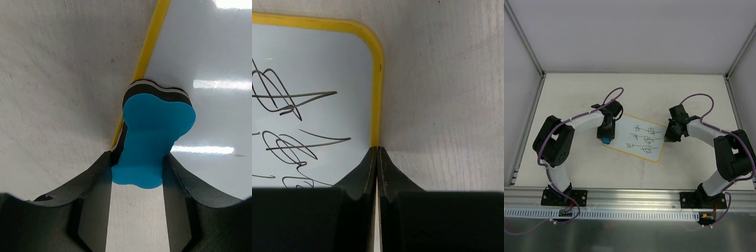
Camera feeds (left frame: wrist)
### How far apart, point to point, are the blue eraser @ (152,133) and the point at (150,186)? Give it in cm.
They're about 4.3 centimeters apart.

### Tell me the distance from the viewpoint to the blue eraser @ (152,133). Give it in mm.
122 millimeters or so.

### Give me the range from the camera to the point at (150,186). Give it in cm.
Looks like 14.4 centimeters.

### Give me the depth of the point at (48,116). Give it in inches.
Somewhere near 6.1 inches.

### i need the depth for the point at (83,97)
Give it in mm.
About 141 millimeters from the camera.

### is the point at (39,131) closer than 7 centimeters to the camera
no

